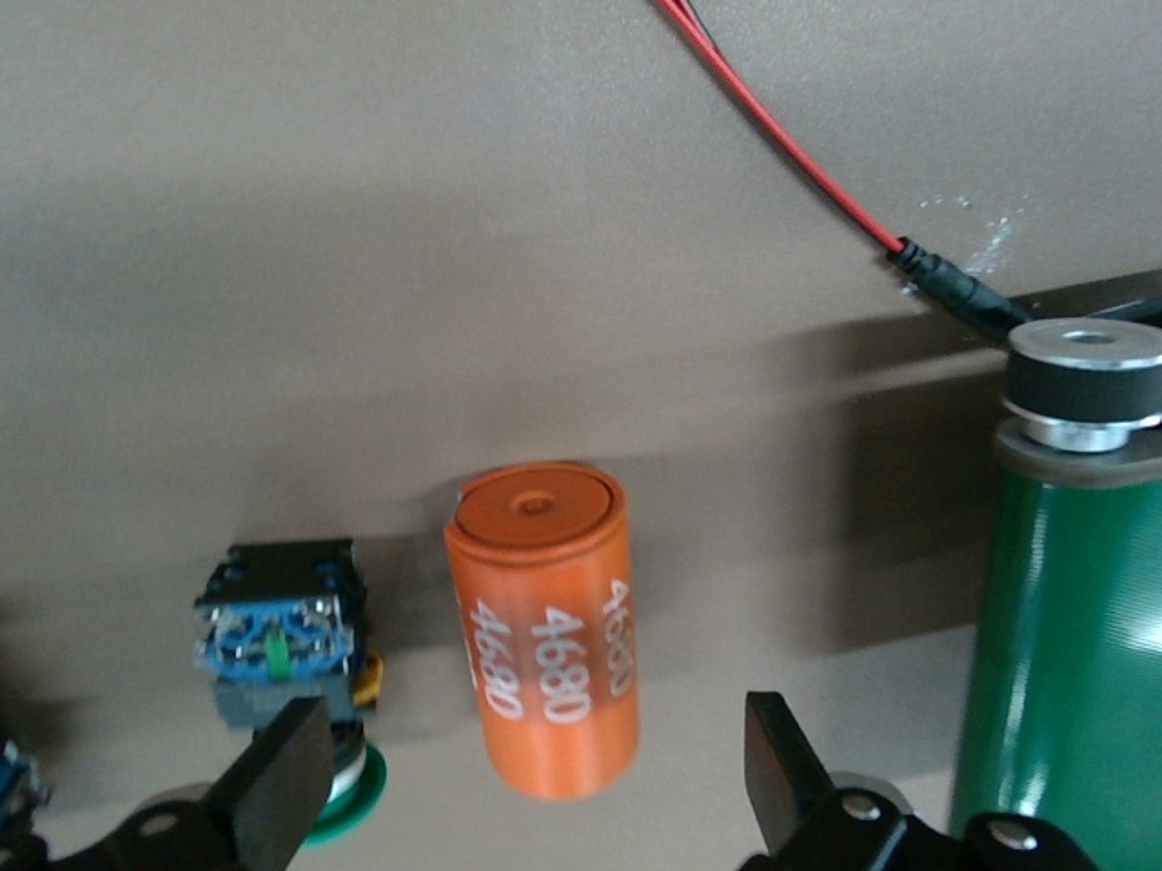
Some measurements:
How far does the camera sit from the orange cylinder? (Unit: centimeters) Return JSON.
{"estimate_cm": 16.2}
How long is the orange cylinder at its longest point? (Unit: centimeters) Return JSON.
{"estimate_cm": 8.8}
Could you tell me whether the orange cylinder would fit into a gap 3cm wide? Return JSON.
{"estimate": false}
